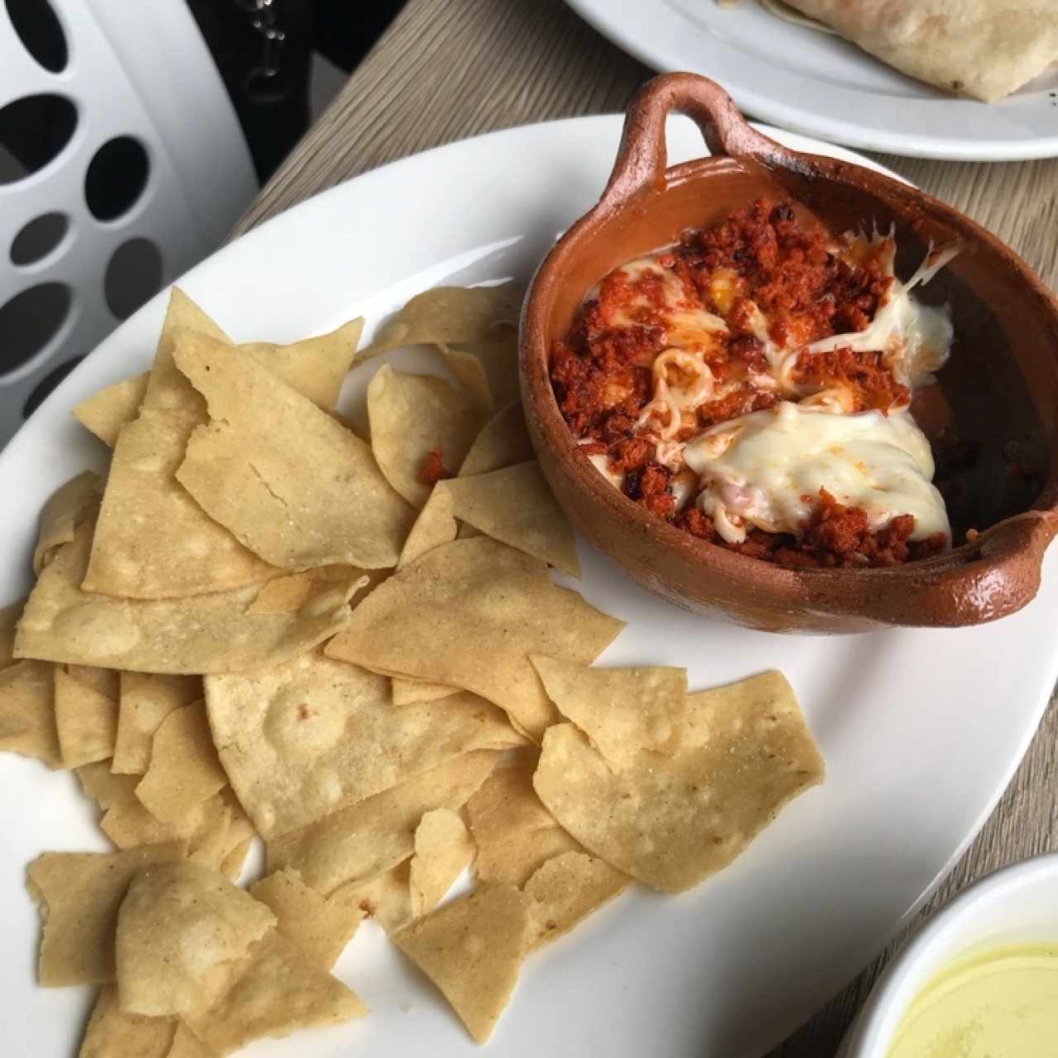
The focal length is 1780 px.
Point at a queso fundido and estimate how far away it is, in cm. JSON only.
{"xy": [766, 392], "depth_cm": 43.4}
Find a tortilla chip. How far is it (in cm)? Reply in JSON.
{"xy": [164, 626], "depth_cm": 42.1}
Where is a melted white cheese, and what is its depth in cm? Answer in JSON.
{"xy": [811, 464], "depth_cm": 41.1}
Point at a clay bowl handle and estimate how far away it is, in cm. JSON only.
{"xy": [652, 139], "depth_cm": 44.0}
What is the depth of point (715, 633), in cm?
43.7
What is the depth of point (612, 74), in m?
0.53
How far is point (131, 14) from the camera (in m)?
0.54
